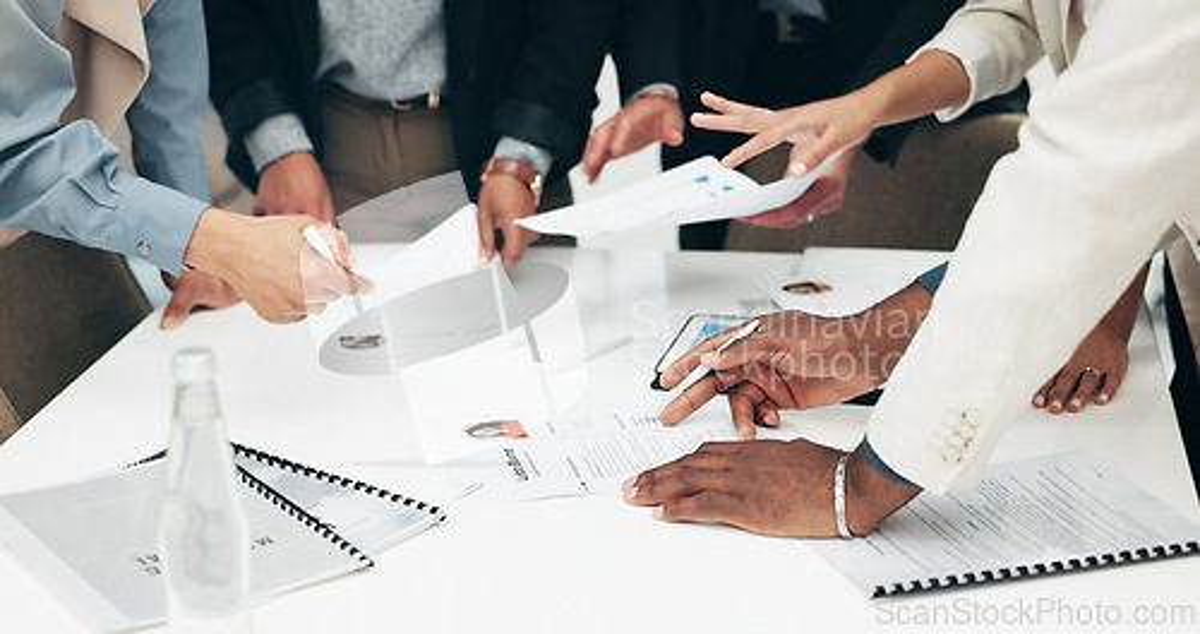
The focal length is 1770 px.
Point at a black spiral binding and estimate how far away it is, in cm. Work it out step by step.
Position in the image: (337, 481)
Endpoints: (234, 447), (445, 515)
Size in the image = √((445 - 234)² + (515 - 447)²) = 222 px
Physical size ≈ 16.4 cm
Distance = focal length × physical size / size in the image = 1770 × 16.4 / 222 = 130.8 cm
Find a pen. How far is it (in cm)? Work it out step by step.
Position in the image: (330, 255)
Endpoints: (306, 226), (361, 313)
Size in the image = √((361 - 306)² + (313 - 226)²) = 103 px
Physical size ≈ 8.2 cm
Distance = focal length × physical size / size in the image = 1770 × 8.2 / 103 = 140.9 cm
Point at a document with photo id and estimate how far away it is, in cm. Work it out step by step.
Position in the image: (586, 455)
Endpoints: (459, 483), (733, 423)
Size in the image = √((733 - 459)² + (483 - 423)²) = 280 px
Physical size ≈ 20.8 cm
Distance = focal length × physical size / size in the image = 1770 × 20.8 / 280 = 131.5 cm
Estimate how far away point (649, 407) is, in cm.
140.0
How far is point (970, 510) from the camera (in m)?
1.225
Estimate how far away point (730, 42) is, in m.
1.994
